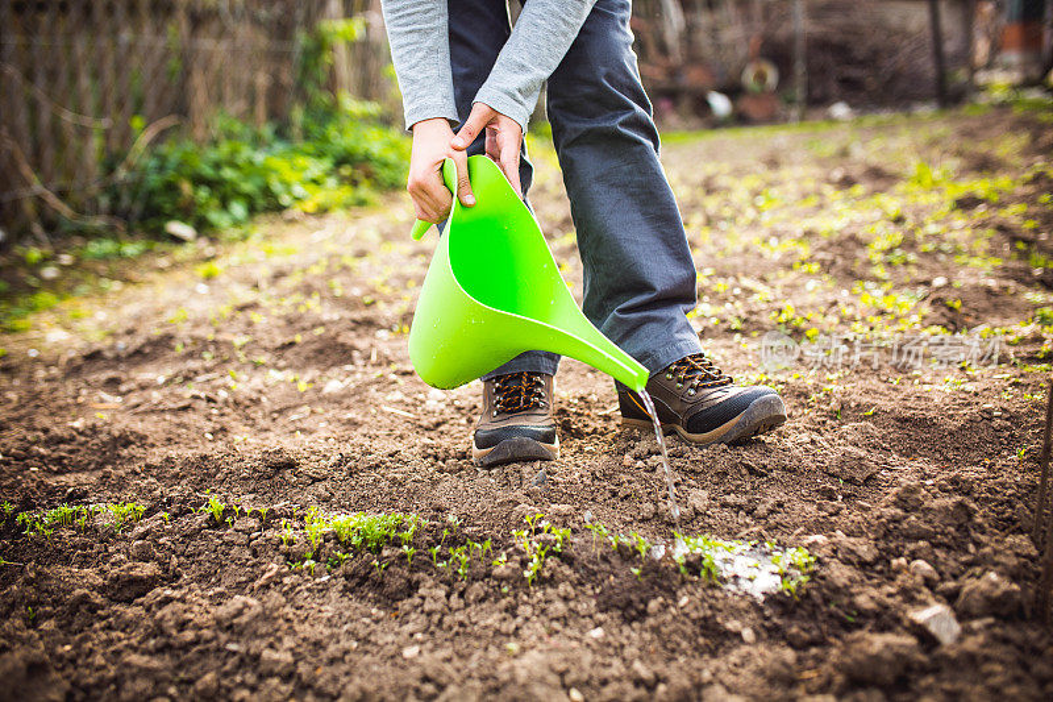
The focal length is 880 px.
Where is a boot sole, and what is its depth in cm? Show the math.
Pixel: (731, 428)
Edge pixels: (623, 426), (785, 416)
Size in the image = √((785 − 623)² + (426 − 416)²) = 162 px
Actual size ≈ 24.1 cm
Distance = focal length × actual size / size in the image = 880 × 24.1 / 162 = 130.9 cm
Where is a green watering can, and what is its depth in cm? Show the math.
Pixel: (499, 293)
Edge pixels: (444, 163), (631, 387)
Size in the image = √((631 − 444)² + (387 − 163)²) = 292 px
Actual size ≈ 41.3 cm
Distance = focal length × actual size / size in the image = 880 × 41.3 / 292 = 124.5 cm
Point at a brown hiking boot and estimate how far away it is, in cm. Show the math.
Pixel: (703, 405)
Edge pixels: (617, 394), (785, 412)
Size in the image = √((785 − 617)² + (412 − 394)²) = 169 px
Actual size ≈ 25.5 cm
Distance = focal length × actual size / size in the image = 880 × 25.5 / 169 = 132.8 cm
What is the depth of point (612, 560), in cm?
113.1
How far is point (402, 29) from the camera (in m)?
1.283
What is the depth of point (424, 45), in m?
1.282
